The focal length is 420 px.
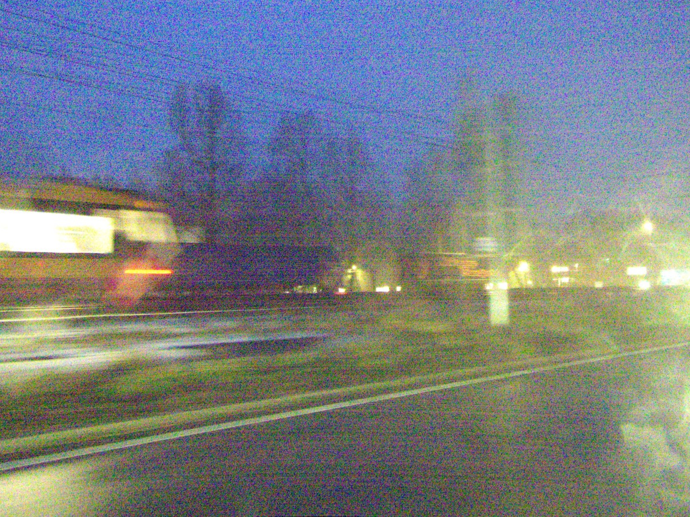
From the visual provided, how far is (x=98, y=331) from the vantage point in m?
7.27

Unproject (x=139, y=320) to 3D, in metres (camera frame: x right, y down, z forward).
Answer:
(-3.88, 1.12, 7.79)

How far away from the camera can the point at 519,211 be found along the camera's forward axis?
9536 mm

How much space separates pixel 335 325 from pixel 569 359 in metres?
4.32

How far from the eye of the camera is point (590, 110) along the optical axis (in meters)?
1.31

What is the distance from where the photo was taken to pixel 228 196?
41411mm

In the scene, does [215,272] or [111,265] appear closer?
[111,265]

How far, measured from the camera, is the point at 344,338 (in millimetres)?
7900

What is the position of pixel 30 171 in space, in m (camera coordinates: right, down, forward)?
(-8.61, -2.29, 11.17)

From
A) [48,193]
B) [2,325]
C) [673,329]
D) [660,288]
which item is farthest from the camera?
[660,288]

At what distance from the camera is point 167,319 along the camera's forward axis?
28.3 ft

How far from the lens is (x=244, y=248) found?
3025cm

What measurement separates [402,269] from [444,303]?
28290mm

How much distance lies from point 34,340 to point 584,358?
30.1 ft

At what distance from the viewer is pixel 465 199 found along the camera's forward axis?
10.7 meters

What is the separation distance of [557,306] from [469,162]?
5271mm

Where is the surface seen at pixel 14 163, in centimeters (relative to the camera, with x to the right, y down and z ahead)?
(-886, -247, 1092)

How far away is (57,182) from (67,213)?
0.88 m

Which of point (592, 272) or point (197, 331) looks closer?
point (197, 331)

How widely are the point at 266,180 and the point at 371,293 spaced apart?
34011 mm

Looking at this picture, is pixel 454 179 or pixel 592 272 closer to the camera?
pixel 454 179

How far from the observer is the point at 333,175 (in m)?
44.5

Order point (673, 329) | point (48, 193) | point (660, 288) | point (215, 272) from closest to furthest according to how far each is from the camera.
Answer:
point (673, 329) → point (48, 193) → point (660, 288) → point (215, 272)
